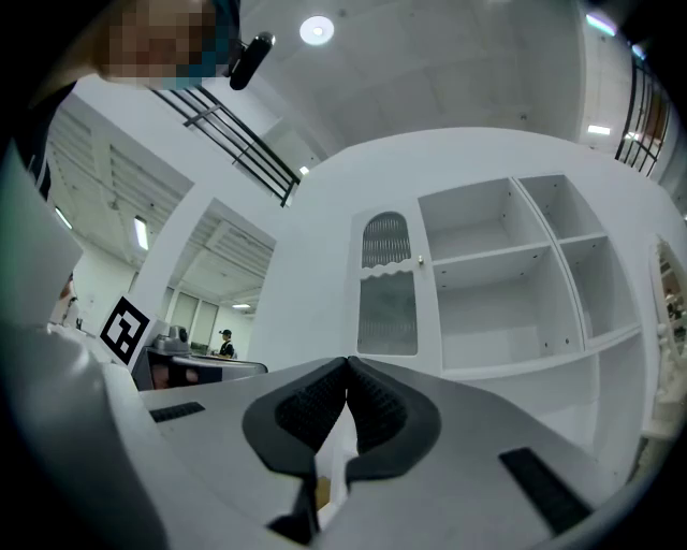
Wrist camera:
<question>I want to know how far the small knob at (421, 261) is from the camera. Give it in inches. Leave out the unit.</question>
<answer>18.6</answer>
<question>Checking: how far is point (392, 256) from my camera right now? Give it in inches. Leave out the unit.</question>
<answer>21.4</answer>
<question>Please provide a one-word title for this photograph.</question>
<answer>Gripper</answer>
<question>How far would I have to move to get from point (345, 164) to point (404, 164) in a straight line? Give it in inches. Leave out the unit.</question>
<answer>35.1</answer>
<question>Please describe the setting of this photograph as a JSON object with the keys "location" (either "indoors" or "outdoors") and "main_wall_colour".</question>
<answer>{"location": "indoors", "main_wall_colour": "white"}</answer>
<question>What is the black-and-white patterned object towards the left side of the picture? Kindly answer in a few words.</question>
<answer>A square fiducial marker</answer>
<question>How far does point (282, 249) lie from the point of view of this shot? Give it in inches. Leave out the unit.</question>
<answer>62.2</answer>
